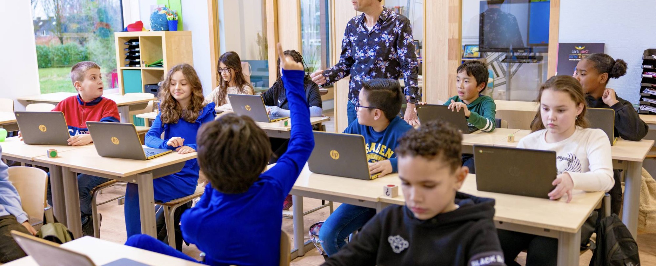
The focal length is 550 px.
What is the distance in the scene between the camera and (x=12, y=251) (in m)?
2.02

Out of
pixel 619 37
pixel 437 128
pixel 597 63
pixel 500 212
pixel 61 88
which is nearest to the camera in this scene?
pixel 437 128

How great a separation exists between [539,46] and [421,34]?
3.36 feet

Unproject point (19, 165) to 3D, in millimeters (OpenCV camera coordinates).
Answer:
(-2215, 232, 3924)

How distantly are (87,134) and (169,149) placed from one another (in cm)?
62

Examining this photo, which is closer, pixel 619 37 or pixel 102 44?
pixel 619 37

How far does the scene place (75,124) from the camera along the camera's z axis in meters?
3.33

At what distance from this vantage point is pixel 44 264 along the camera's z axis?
135 cm

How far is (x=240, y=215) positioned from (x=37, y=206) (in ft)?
4.16

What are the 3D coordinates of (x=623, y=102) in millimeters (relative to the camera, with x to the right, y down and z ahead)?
(1642, -169, 3035)

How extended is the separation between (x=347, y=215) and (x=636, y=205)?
1467 mm

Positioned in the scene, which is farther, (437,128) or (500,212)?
(500,212)

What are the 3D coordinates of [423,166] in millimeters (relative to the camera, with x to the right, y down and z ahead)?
(220, 77, 1251)

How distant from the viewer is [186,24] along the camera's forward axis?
6.50 meters

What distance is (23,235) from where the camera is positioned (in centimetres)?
128

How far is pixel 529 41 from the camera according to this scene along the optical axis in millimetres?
4449

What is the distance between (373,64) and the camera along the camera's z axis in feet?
11.5

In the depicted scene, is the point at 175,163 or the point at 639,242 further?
the point at 639,242

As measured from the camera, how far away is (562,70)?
4.29m

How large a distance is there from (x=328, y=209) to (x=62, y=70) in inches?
160

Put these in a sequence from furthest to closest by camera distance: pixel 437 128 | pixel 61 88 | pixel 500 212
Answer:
pixel 61 88 > pixel 500 212 > pixel 437 128

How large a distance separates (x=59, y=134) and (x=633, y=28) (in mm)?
3973

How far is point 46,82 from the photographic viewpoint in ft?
20.0
